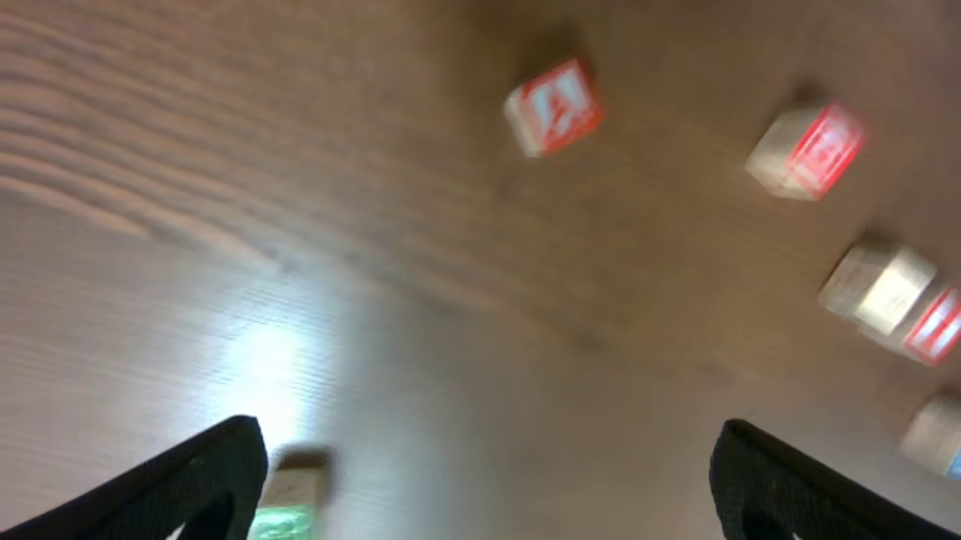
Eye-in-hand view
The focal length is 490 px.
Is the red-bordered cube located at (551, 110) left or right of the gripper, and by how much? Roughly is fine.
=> right 0.03 meters
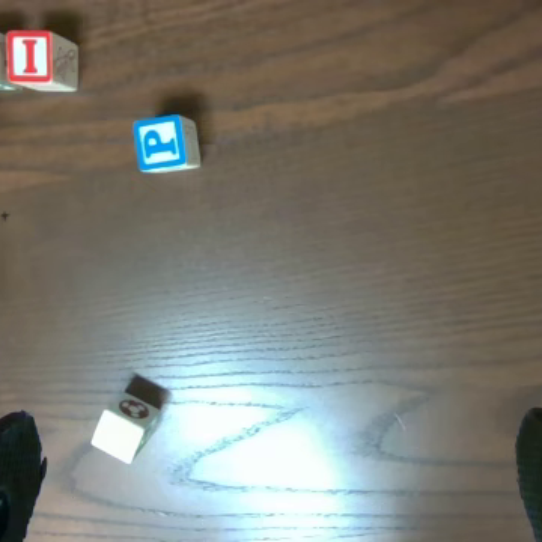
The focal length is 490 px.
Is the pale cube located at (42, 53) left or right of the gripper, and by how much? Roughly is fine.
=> left 0.14 meters
